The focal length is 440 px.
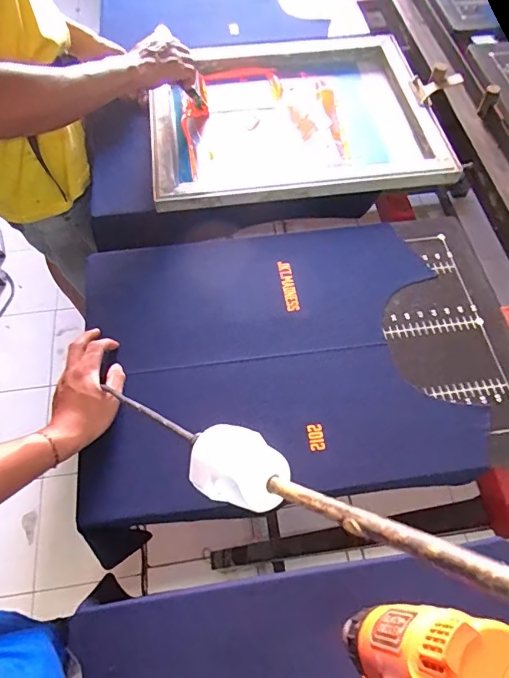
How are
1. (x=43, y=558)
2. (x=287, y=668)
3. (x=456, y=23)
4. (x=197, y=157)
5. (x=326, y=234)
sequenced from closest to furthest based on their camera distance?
(x=287, y=668), (x=326, y=234), (x=197, y=157), (x=456, y=23), (x=43, y=558)

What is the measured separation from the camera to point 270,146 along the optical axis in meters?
0.811

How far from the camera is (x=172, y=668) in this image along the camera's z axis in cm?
46.0

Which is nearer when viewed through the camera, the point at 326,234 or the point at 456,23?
the point at 326,234

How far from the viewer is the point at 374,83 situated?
0.907 m

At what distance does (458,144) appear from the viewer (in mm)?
809

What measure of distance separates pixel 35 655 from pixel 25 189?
2.416ft

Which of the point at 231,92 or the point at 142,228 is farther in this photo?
the point at 231,92

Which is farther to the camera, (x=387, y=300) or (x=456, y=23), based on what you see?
(x=456, y=23)

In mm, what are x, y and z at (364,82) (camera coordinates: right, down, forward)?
(227, -527, 911)

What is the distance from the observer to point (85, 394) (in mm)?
535

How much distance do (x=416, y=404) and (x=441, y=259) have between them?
249 mm

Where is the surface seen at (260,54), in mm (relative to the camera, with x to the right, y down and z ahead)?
(14, -633, 988)

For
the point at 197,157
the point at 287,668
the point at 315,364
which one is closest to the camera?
the point at 287,668

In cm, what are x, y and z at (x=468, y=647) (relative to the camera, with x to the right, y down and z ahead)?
(11.9, 17.2, 24.8)

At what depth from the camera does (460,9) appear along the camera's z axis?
1054mm

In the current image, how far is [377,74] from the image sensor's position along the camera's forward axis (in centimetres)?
91.8

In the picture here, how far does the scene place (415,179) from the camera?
2.497ft

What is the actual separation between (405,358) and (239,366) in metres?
0.228

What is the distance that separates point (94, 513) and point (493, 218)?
0.742m

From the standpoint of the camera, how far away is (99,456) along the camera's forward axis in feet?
1.740

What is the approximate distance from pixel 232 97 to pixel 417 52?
0.402 meters

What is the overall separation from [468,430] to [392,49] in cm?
81.8
